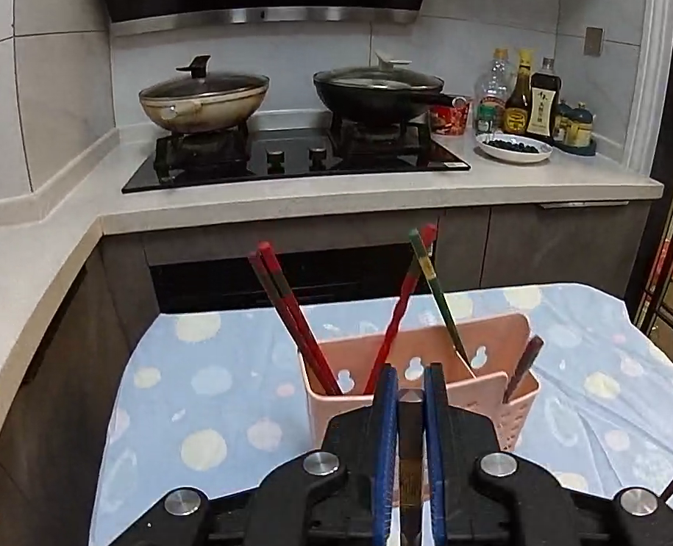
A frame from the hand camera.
Q: Checking: how far is the spot at pixel (323, 121) from my camera right now? Give it in cm.
A: 131.2 centimetres
Q: distance camera the spot at pixel (391, 70)
Give it in cm.
A: 99.6 centimetres
Q: depth from camera for the spot at pixel (193, 236)
Give it in cm.
A: 83.2 centimetres
Q: Can you tell how far the spot at pixel (543, 303) is from the camera? Give it in cm.
A: 60.9 centimetres
